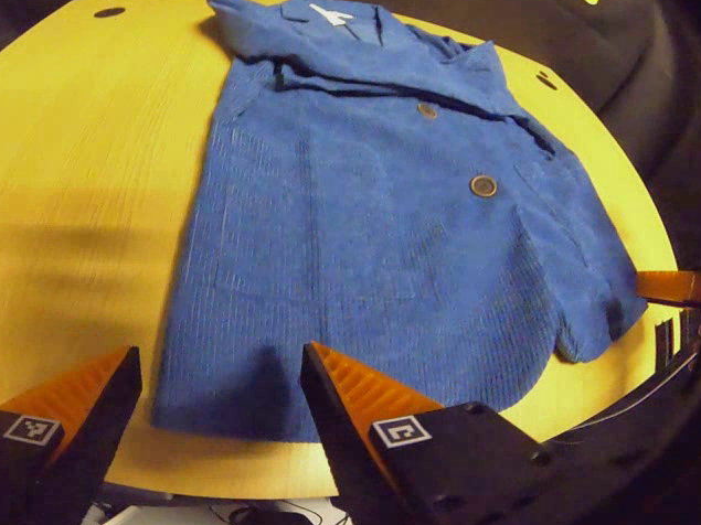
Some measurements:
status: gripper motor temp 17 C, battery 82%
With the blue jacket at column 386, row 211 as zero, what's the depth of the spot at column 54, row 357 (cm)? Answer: -11.0 centimeters, approximately.
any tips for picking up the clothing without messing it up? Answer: Pinch an edge gently and lift slowly.
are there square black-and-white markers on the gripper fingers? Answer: Yes, there are.
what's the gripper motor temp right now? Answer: 17 C
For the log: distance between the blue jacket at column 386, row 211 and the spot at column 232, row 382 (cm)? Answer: About 15.7 centimeters apart.
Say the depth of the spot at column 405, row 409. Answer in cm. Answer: Roughly 10.2 centimeters from the viewpoint.
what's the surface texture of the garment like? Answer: It has fine parallel ridges, like corduroy.
